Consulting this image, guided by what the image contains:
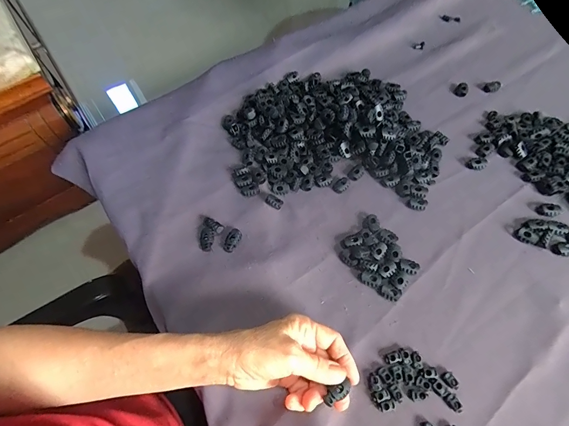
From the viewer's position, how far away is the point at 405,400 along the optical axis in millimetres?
313

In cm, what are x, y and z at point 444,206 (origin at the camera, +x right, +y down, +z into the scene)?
(19.9, -0.8, 41.4)

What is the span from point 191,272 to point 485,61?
0.572 meters

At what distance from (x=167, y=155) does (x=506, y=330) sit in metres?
0.459

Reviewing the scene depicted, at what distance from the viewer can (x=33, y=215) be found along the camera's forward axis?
3.338 ft

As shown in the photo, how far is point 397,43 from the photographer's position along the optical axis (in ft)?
1.869

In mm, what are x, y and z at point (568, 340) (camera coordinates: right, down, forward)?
(285, 128, 334)

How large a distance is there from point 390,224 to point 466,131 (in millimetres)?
203

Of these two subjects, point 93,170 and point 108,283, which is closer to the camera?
point 108,283

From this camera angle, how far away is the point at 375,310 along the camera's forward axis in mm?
355

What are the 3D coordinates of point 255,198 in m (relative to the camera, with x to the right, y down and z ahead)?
(-0.037, -0.018, 0.427)

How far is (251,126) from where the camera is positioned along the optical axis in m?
0.468

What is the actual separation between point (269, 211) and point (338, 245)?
0.095 meters

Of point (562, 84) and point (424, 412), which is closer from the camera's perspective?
point (424, 412)

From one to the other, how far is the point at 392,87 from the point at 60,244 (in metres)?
1.116

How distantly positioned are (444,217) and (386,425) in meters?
0.239

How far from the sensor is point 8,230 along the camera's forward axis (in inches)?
39.58

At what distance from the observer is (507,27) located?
59.5 cm

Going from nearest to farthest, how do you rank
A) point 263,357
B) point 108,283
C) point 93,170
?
point 263,357 → point 108,283 → point 93,170

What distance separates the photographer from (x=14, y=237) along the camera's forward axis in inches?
40.63

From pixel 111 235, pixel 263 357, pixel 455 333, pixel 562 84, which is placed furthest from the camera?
pixel 111 235

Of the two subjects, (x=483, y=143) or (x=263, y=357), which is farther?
(x=483, y=143)

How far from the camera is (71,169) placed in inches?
20.02
